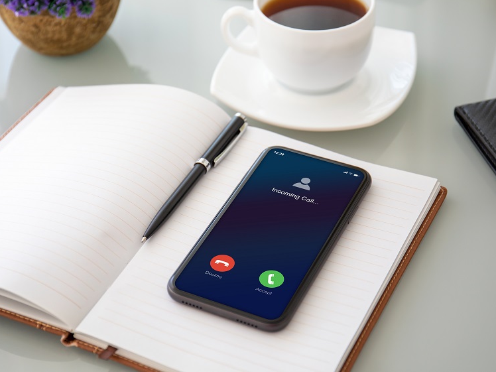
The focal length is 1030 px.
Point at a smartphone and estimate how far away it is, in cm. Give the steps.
Location: (271, 238)
Edge pixels: (203, 310), (340, 163)
Span in the image = sqrt((340 - 203)**2 + (310 - 163)**2) = 201 px
Actual span ~ 12.4 cm
Distance from the camera = focal length * actual span / span in the image = 1030 * 12.4 / 201 = 63.5 cm
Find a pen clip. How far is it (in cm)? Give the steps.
Location: (231, 144)
Edge pixels: (214, 166), (247, 123)
Span in the image = sqrt((247 - 214)**2 + (166 - 123)**2) = 54 px
Actual span ~ 3.7 cm
Distance from the camera = focal length * actual span / span in the image = 1030 * 3.7 / 54 = 70.6 cm
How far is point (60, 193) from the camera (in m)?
0.667
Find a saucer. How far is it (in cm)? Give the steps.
Location: (320, 108)
Edge pixels: (215, 95), (412, 79)
Span in the image = sqrt((412 - 215)**2 + (95 - 79)**2) = 198 px
Actual span ~ 14.6 cm
Distance from the camera = focal length * actual span / span in the image = 1030 * 14.6 / 198 = 75.9 cm
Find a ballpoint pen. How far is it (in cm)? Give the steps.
Location: (200, 170)
Edge pixels: (140, 240), (244, 117)
Span in the image = sqrt((244 - 140)**2 + (240 - 117)**2) = 161 px
Actual span ~ 10.9 cm
Distance from the camera = focal length * actual span / span in the image = 1030 * 10.9 / 161 = 69.7 cm
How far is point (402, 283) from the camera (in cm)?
64.4
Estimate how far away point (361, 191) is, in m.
0.667
